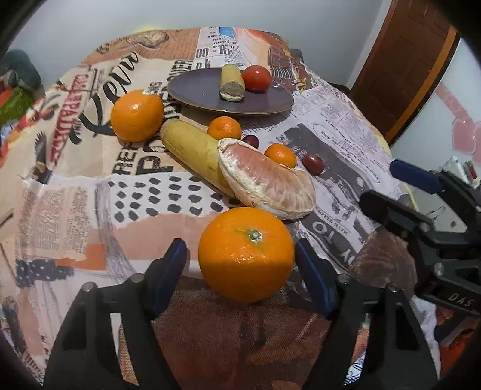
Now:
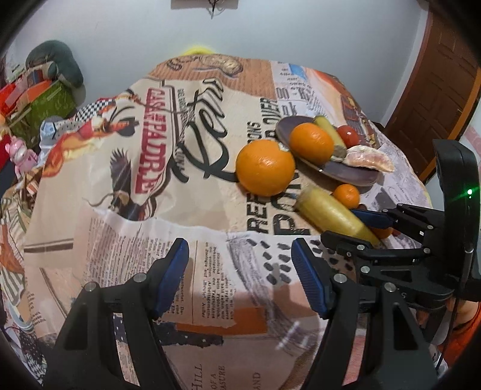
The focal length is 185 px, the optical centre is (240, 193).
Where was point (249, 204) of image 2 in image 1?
[121, 151]
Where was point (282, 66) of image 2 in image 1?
[211, 30]
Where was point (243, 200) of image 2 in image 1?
[119, 149]
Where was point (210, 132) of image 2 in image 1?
[110, 98]
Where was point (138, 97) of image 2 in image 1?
[65, 86]
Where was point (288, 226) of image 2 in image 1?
[151, 166]
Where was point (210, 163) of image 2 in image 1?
[103, 124]
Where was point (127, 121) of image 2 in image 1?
[52, 108]
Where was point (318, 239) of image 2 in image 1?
[179, 175]
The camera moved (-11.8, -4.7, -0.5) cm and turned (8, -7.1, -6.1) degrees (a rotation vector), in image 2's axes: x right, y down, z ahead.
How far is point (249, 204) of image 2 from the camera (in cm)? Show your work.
In image 1: (121, 151)
Lens distortion: too large to triangulate
Estimated depth ≈ 20.2 cm
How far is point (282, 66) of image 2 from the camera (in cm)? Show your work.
In image 1: (211, 30)
Lens distortion: too large to triangulate
Estimated depth ≈ 48.7 cm
